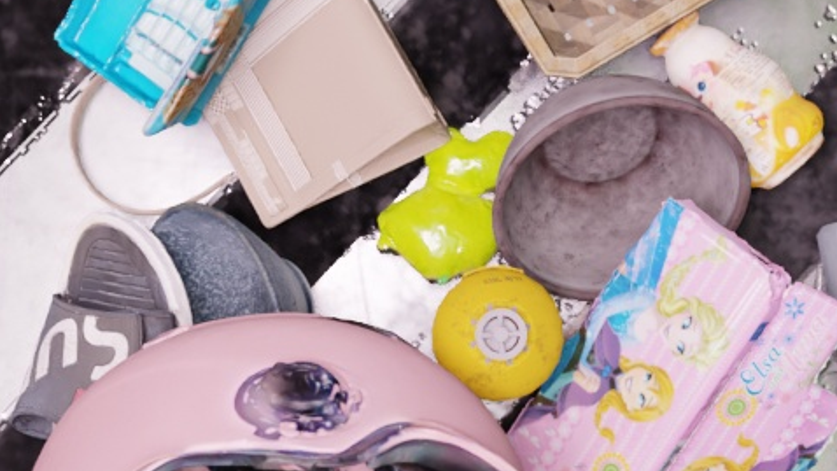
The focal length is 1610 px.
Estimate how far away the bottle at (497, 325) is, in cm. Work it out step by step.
Endpoints: (497, 265), (497, 402)
Real size ~ 7.5 cm
Size in the image = 402 - 265 = 137 px
Depth = focal length * real size / size in the image = 1610 * 7.5 / 137 = 88.1 cm
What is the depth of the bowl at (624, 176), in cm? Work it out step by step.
Endpoints: (494, 188), (750, 188)
Real size ~ 14.5 cm
Size in the image = 750 - 494 = 256 px
Depth = focal length * real size / size in the image = 1610 * 14.5 / 256 = 91.2 cm
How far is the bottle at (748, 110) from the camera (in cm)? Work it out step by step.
Endpoints: (684, 17), (803, 165)
Real size ~ 11.0 cm
Size in the image = sqrt((803 - 684)**2 + (165 - 17)**2) = 190 px
Depth = focal length * real size / size in the image = 1610 * 11.0 / 190 = 93.2 cm
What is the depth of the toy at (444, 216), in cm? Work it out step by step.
Endpoints: (452, 130), (452, 280)
Real size ~ 8.7 cm
Size in the image = 280 - 130 = 150 px
Depth = focal length * real size / size in the image = 1610 * 8.7 / 150 = 93.4 cm
